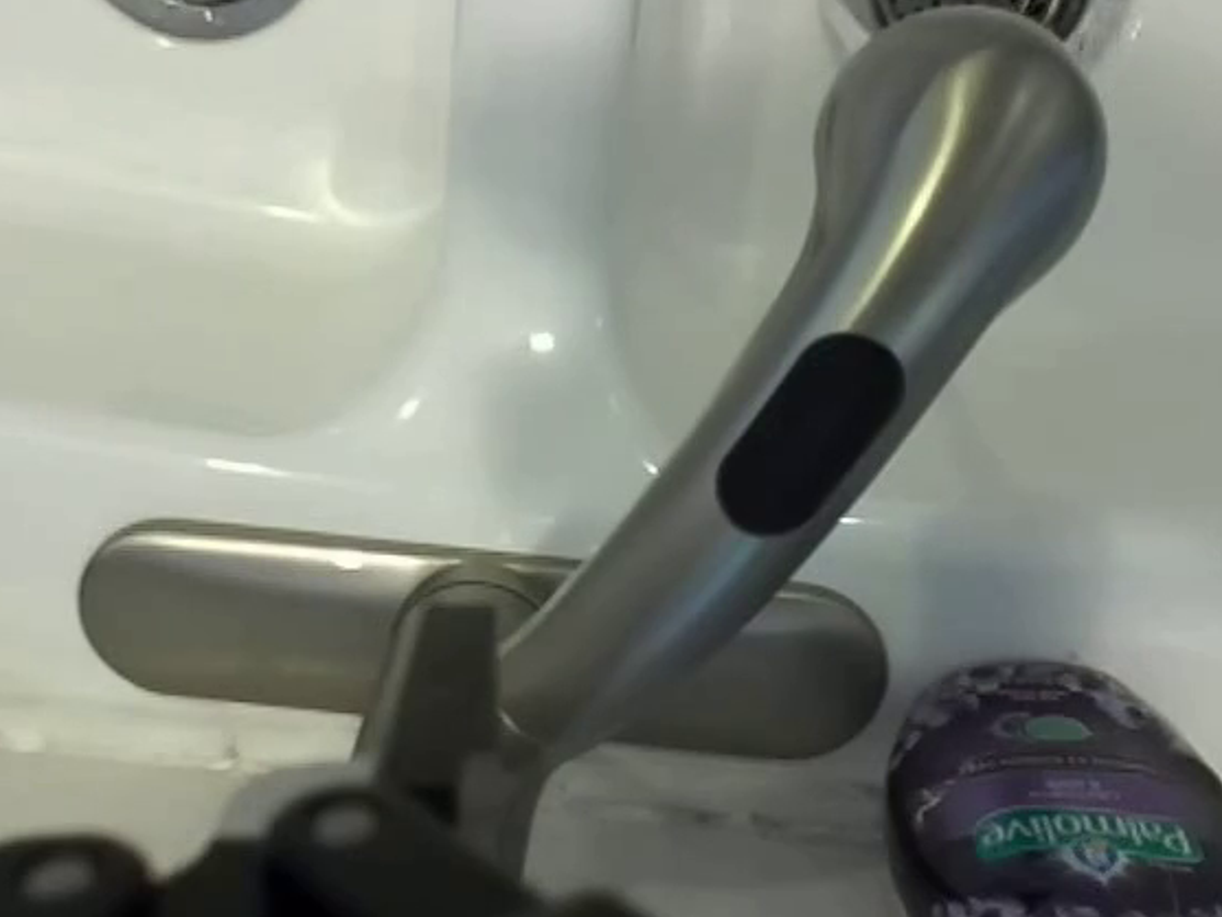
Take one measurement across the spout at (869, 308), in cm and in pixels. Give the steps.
Physical span ≈ 15.8 cm
Edge pixels: (629, 718), (1035, 25)
Apparent span = √((1035 − 629)² + (718 − 25)²) = 803 px
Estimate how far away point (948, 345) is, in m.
0.276
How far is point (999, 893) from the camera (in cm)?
41.2
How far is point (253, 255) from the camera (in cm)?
65.4
